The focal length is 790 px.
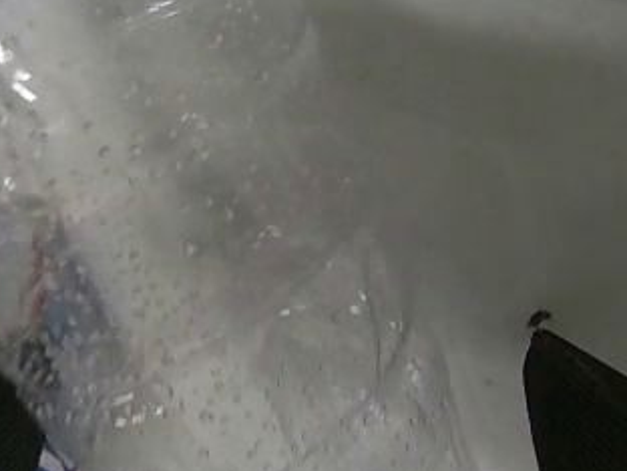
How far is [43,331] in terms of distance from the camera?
0.367ft

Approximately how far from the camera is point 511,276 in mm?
138

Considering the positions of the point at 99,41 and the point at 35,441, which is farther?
the point at 35,441

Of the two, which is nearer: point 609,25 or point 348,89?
point 609,25

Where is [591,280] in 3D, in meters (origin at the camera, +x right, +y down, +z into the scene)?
(0.047, 0.008, 0.131)

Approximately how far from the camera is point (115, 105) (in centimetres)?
11.4

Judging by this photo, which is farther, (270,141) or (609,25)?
(270,141)

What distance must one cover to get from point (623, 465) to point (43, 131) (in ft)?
0.291

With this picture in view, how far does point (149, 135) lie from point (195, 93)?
10 mm

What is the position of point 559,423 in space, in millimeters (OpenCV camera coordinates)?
(40, 30, 125)

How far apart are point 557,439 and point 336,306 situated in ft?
0.145

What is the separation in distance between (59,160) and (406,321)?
0.075 m

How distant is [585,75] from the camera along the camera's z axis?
0.109 meters

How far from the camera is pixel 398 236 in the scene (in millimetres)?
143

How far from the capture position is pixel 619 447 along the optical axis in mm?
100

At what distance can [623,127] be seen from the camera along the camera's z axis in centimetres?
11.1

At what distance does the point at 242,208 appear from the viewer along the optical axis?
0.128 meters
